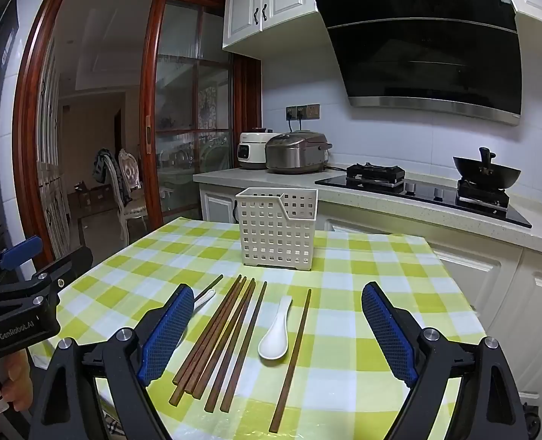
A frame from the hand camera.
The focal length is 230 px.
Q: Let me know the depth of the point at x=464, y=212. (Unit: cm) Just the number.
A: 49.0
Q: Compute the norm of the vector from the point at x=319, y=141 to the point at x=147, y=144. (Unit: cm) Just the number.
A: 95.0
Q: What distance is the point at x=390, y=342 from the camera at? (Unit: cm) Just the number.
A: 7.7
